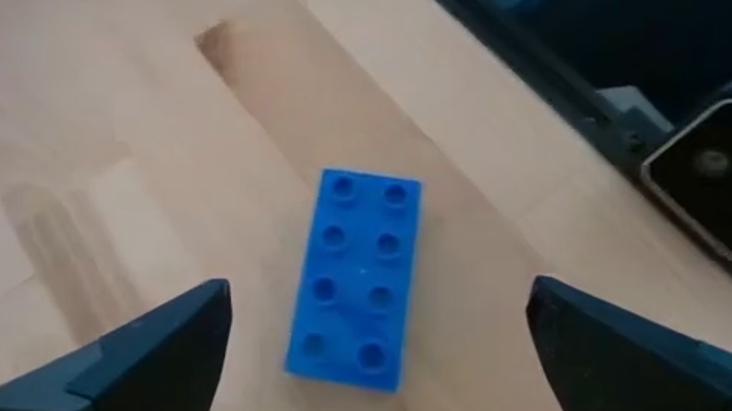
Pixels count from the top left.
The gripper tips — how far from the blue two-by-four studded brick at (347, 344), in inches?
About 1.2 in.
